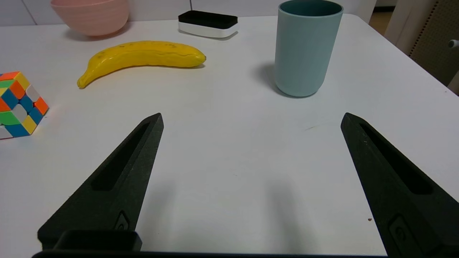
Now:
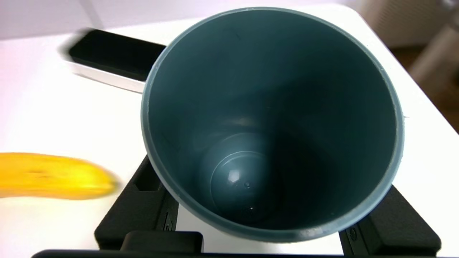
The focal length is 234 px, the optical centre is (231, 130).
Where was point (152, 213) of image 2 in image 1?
on the gripper
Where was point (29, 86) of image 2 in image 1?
[150, 34]
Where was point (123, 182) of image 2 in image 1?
[204, 65]
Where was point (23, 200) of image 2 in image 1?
[151, 68]
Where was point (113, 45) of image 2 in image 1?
[202, 14]
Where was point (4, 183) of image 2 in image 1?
[151, 49]
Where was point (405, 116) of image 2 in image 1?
[383, 53]
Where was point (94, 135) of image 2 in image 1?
hidden
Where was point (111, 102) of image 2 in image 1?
[197, 41]
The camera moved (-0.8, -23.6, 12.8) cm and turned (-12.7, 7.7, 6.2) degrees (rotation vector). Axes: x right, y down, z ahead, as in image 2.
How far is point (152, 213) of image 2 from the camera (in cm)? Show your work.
Match in image 1: it moves with the camera, so can't triangulate
Estimated depth ~ 8.0 cm
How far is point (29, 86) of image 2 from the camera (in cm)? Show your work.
Match in image 1: (150, 34)
Lens distortion: small
With the camera's turn undone = (150, 34) rotated by (12.7, -7.7, -6.2) degrees = (84, -30)
Shift in y = -30 - 86 = -116 px
Pixels from centre = -30 - 130 = -160 px
Depth = (focal length * move down - pixels from centre * move ahead) / shift = (234 * (-23.6) - (-160) * 12.8) / (-116) = (-5522.4 - (-2048)) / (-116) = -3474.4 / (-116) = 30.0 cm
